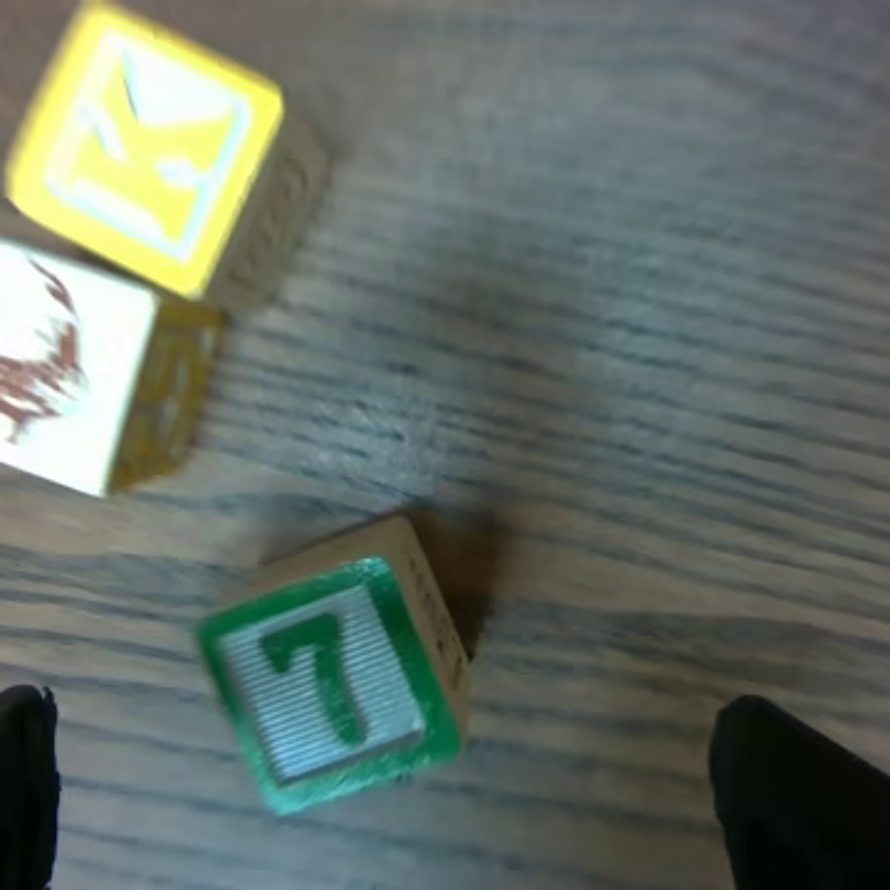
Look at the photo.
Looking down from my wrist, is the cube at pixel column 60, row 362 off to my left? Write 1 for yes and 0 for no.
1
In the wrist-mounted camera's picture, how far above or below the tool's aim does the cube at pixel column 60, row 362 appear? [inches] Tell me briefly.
A correction of 1.4 inches up.
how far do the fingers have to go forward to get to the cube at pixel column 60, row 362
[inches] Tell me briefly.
The cube at pixel column 60, row 362 is 1.2 inches ahead.
